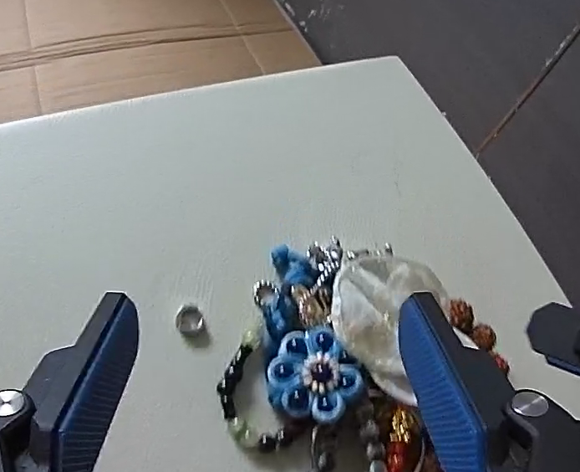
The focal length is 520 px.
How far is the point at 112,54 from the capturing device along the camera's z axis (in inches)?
33.86

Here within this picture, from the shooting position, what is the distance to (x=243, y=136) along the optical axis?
279mm

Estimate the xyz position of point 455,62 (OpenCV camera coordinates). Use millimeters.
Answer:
(254, -257, 723)

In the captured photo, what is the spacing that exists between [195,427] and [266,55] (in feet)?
2.896

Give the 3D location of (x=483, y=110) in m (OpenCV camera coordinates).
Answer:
(0.288, -0.178, 0.707)

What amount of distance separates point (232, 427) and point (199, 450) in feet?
0.056

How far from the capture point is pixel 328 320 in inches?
8.77

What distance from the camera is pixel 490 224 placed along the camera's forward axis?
299 mm

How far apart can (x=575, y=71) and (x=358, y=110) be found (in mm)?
418

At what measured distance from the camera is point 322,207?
272 millimetres

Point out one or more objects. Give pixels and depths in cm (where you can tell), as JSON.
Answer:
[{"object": "worktop", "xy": [8, 221], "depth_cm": 21.4}, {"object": "loose ring", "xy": [190, 320]}]

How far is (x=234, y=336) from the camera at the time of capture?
0.740 ft

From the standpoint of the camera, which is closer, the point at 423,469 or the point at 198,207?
the point at 423,469

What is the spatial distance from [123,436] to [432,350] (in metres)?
0.143

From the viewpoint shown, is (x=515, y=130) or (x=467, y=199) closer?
(x=467, y=199)

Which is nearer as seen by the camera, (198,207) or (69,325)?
(69,325)

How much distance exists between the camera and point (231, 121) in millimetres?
282

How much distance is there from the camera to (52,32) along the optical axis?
2.773ft
